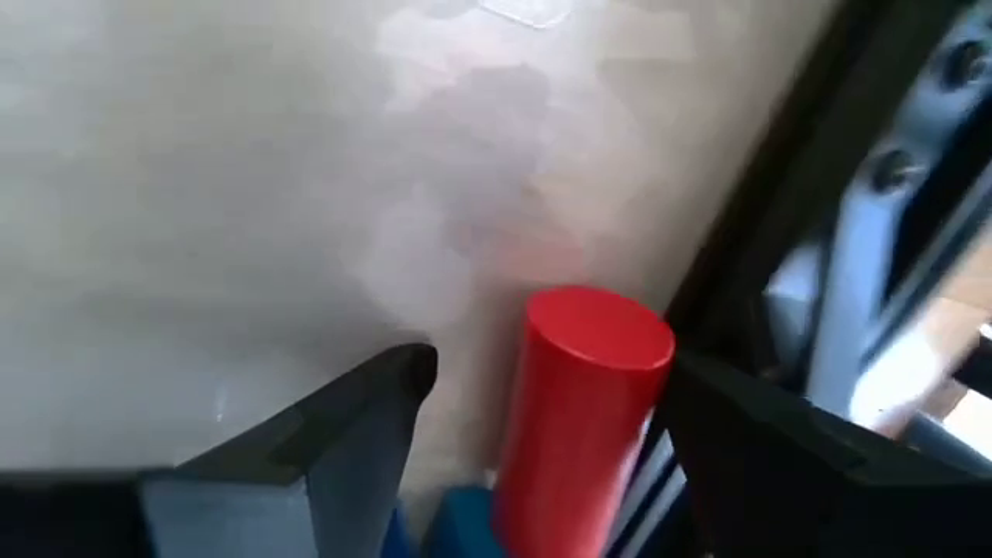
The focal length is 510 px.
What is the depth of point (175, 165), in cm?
7.9
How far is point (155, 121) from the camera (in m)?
0.075
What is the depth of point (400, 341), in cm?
11.0
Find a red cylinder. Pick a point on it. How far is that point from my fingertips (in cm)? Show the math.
Where the fingertips would meet: at (542, 365), depth ≈ 10.9 cm
Red cylinder: at (582, 411), depth ≈ 9.2 cm
Forward = object depth − fingertip depth = 9.2 − 10.9 = -1.7 cm
Right of the fingertips ≈ 0.6 cm
Down from the fingertips ≈ 0.6 cm
Straight-line distance = √(forward² + right² + down²) = √((-1.7)² + 0.6² + 0.6²) = 1.9 cm
